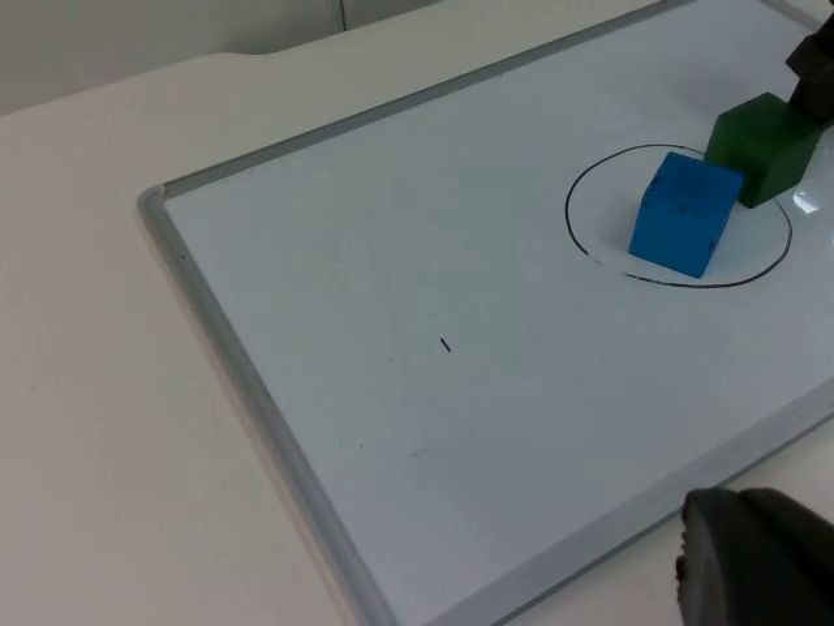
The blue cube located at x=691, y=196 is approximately 4.9 centimeters in width.
